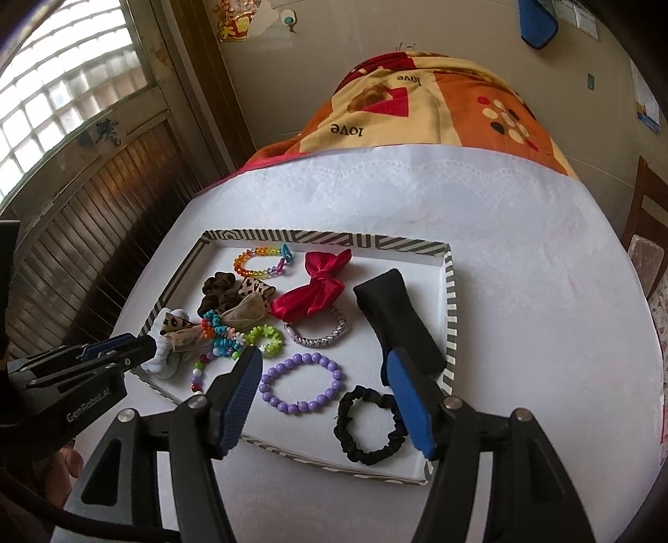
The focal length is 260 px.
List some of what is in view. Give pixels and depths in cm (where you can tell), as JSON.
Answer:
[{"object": "orange patterned blanket", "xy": [418, 105], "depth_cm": 34.0}, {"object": "wooden chair", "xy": [645, 234]}, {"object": "red bow", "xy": [313, 288], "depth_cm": 25.0}, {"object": "striped-rim white tray", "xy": [450, 301], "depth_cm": 21.4}, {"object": "purple bead bracelet", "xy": [302, 389]}, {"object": "black scrunchie", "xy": [370, 426], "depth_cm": 18.7}]

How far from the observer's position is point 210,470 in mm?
50

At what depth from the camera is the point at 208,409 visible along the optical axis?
0.238 feet

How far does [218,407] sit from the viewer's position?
7.5 cm

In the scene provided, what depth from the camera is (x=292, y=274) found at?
30.7 centimetres

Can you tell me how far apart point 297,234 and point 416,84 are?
0.45 meters

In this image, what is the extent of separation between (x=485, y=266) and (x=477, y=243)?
1.26 inches

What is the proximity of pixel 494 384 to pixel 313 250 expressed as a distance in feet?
0.82

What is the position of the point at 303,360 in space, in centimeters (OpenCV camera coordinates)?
(-1.8, 7.0, 23.1)

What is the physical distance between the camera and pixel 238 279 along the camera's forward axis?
1.040 feet

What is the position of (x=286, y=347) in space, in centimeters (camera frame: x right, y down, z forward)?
(-3.6, 6.2, 24.9)

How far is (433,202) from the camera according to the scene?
0.961 feet

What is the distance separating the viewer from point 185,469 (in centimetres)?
4.6

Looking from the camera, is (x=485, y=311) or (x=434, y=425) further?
(x=485, y=311)

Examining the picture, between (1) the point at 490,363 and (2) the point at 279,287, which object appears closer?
(1) the point at 490,363

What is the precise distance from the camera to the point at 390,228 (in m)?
0.30

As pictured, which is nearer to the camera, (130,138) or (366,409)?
(366,409)

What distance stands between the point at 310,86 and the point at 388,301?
62.2 centimetres
